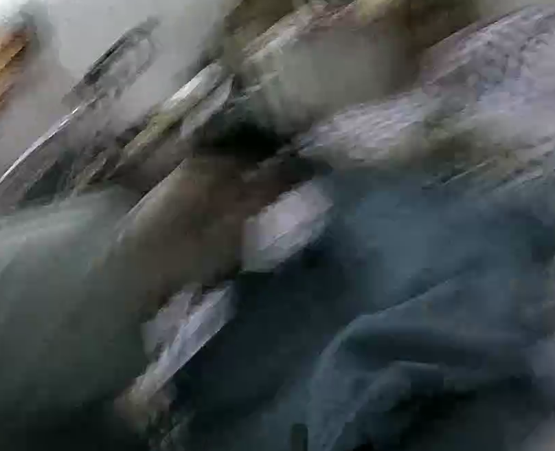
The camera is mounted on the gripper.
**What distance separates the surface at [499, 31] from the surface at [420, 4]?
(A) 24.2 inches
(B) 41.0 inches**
(A)

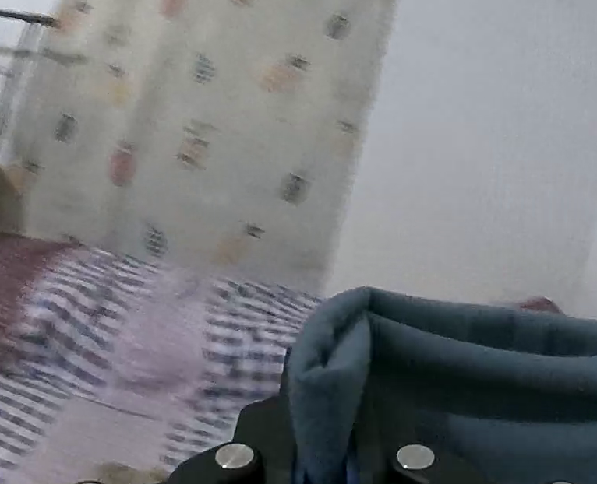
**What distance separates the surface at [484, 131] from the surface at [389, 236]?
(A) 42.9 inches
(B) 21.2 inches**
(B)

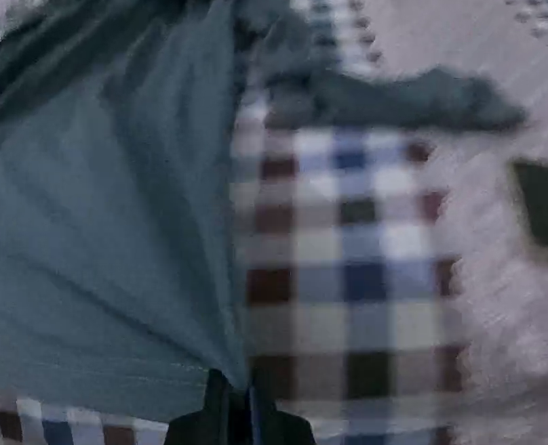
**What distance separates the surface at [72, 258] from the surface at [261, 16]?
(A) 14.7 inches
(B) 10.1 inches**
(A)

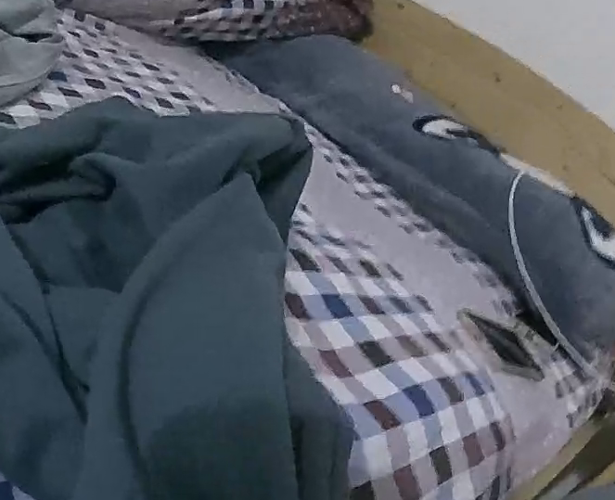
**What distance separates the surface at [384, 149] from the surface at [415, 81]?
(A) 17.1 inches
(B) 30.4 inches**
(A)

